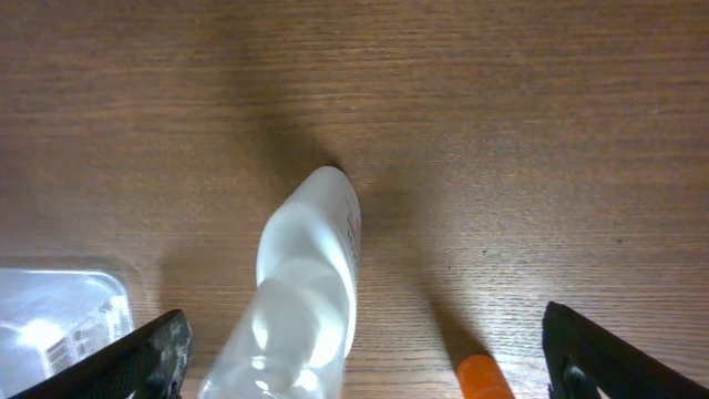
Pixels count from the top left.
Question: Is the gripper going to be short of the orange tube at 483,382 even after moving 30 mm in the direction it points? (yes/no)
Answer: yes

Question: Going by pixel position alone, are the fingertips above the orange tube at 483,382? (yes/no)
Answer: Yes.

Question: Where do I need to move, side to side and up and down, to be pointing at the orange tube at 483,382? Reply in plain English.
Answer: Getting the TCP in line with the orange tube at 483,382 takes 77 mm right and 113 mm down.

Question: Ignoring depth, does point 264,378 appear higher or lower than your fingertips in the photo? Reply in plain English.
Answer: In the photo, point 264,378 appears lower than the fingertips.

